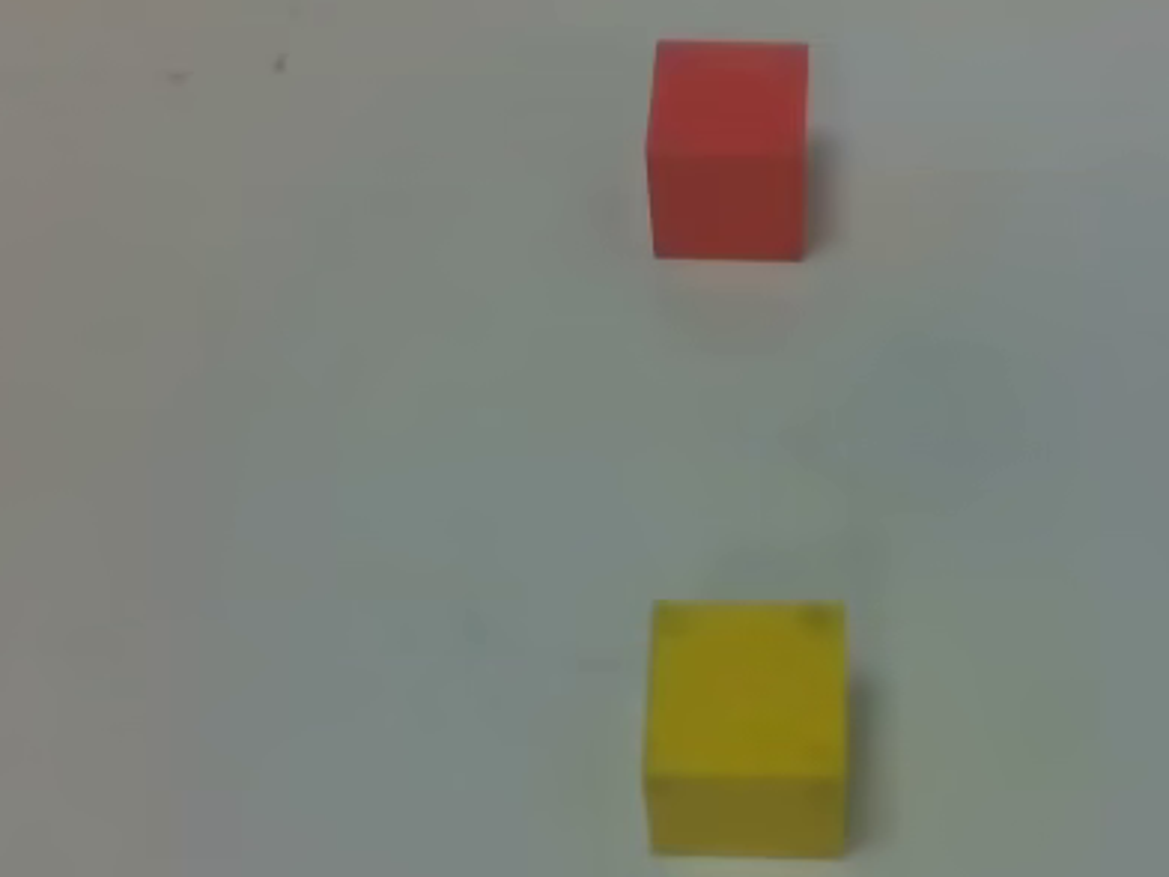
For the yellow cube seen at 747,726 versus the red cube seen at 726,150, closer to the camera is the yellow cube.
